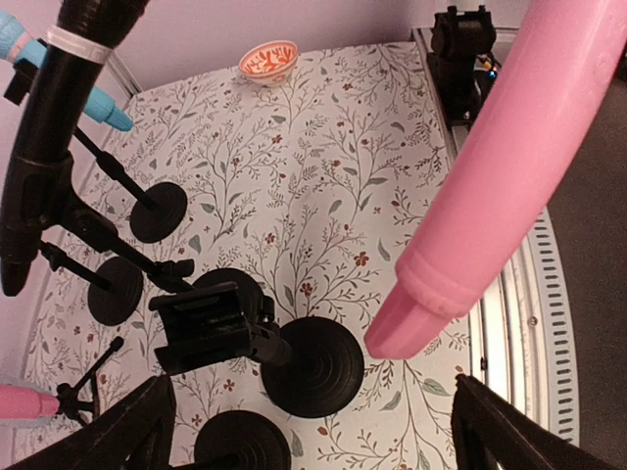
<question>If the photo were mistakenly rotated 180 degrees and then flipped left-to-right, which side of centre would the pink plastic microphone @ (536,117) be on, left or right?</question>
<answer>right</answer>
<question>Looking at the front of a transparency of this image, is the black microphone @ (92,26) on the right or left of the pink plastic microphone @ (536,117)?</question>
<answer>left</answer>
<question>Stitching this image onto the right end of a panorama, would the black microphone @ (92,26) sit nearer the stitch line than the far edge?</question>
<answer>yes</answer>
